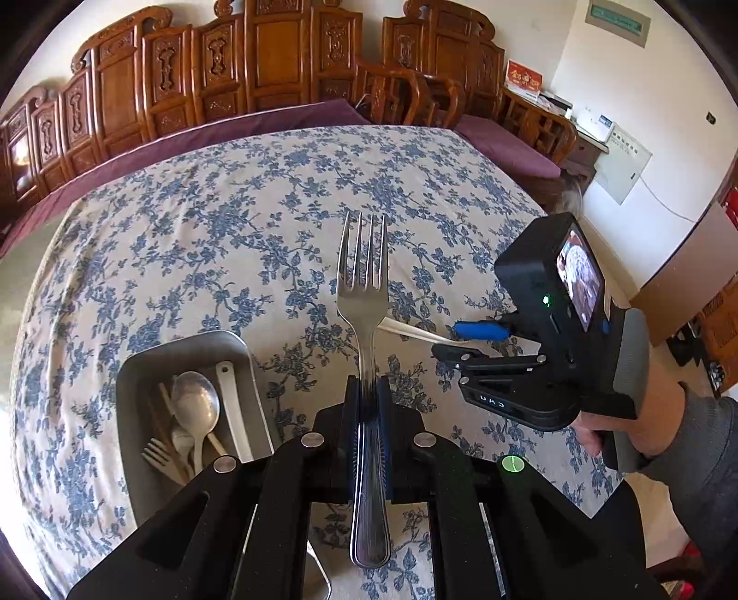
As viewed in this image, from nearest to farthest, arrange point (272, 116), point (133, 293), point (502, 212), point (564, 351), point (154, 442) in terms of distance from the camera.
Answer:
1. point (564, 351)
2. point (154, 442)
3. point (133, 293)
4. point (502, 212)
5. point (272, 116)

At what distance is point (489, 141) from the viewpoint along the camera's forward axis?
84.7 cm

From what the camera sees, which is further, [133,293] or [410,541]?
[133,293]

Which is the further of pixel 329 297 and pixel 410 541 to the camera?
pixel 329 297

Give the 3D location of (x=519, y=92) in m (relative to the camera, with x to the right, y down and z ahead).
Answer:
(0.864, -1.271, 1.074)

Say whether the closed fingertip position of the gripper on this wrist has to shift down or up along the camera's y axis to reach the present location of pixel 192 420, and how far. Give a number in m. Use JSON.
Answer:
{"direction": "down", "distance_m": 0.047}

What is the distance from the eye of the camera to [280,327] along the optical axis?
0.258m

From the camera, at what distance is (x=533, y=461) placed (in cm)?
21.1

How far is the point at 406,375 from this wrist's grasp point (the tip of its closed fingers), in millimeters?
123

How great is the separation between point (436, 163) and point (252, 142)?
1.220ft

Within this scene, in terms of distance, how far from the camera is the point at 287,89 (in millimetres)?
857

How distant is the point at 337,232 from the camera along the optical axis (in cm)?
33.6

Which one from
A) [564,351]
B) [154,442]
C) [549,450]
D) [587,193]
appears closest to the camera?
[564,351]

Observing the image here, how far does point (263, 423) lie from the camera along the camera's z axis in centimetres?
20.7

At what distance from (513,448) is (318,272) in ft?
0.871

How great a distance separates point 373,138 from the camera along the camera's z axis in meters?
0.518

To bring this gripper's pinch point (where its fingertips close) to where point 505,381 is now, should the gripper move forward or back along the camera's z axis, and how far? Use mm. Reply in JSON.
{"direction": "forward", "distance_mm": 39}

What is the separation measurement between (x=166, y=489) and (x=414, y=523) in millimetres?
206

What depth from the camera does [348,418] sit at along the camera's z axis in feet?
0.295

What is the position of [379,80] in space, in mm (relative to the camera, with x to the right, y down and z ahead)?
(37, -813, 738)

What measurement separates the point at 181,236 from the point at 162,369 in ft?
0.667

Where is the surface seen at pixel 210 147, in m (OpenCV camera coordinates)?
(-0.331, -0.350, 0.451)

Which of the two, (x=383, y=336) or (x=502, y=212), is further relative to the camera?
(x=502, y=212)

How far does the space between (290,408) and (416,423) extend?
156 mm

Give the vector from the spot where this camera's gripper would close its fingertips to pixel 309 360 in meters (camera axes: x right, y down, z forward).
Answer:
(-0.052, 0.006, 0.114)

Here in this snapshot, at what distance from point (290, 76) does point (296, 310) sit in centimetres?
112.9

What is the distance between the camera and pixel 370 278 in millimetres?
155
